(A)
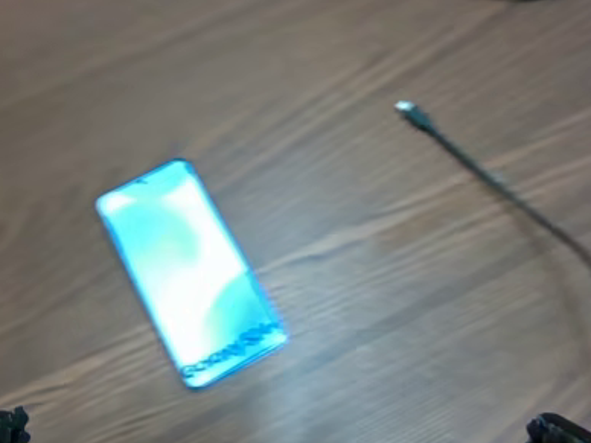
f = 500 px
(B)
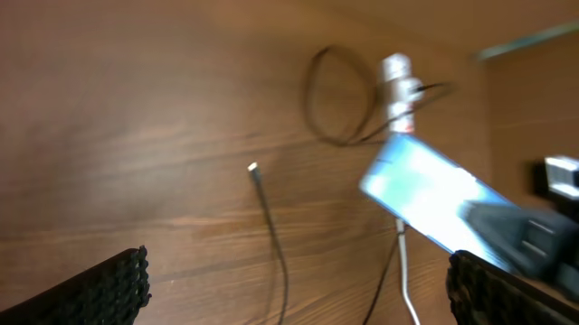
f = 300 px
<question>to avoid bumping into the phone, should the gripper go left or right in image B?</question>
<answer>left</answer>
